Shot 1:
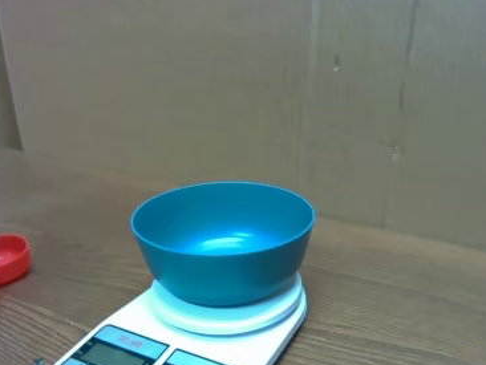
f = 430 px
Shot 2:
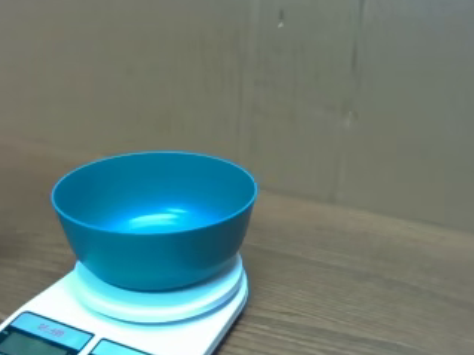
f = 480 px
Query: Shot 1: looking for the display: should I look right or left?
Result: Left.
